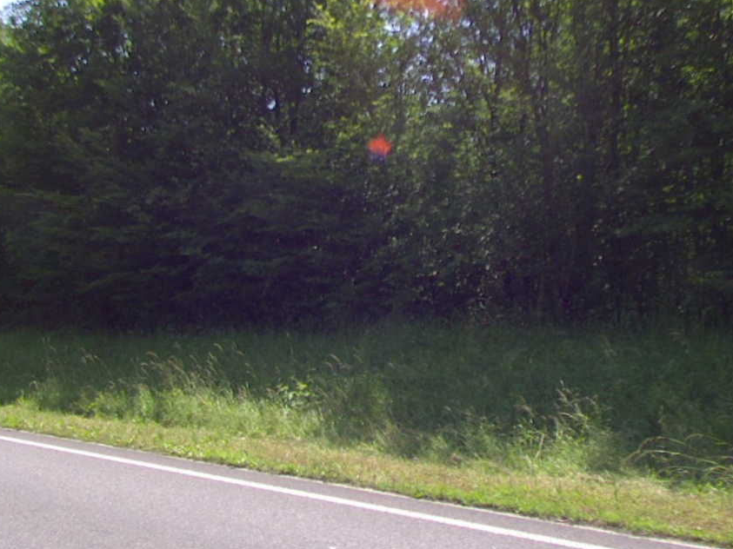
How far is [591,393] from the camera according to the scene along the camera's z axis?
1038 centimetres

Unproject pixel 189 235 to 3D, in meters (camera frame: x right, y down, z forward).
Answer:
(-3.60, -0.76, 17.43)

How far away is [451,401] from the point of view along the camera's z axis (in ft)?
36.4

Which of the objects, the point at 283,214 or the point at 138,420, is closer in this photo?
the point at 138,420

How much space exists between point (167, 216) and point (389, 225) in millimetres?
7313

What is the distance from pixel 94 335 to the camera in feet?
71.2

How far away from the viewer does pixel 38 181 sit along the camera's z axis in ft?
70.3

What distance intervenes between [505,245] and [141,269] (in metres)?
9.81

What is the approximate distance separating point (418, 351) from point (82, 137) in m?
12.3

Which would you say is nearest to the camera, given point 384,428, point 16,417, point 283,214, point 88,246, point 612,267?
point 384,428

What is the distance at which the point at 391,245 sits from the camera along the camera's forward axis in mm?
16061

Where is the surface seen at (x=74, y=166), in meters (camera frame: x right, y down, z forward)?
(-7.05, -2.54, 20.71)

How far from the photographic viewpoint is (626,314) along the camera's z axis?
13.7 meters

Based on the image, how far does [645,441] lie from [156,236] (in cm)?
1410

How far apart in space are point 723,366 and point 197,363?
28.8 ft

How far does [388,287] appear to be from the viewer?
1632 cm

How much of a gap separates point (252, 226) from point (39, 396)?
20.6 ft

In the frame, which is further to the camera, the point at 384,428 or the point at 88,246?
the point at 88,246

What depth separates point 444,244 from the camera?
1557 centimetres

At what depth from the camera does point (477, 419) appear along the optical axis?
10.4m

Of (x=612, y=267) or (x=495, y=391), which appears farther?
(x=612, y=267)

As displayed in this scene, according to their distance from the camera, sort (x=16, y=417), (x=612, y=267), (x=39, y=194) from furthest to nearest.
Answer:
(x=39, y=194)
(x=612, y=267)
(x=16, y=417)

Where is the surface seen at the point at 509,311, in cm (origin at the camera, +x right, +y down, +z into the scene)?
(246, 62, 1499)
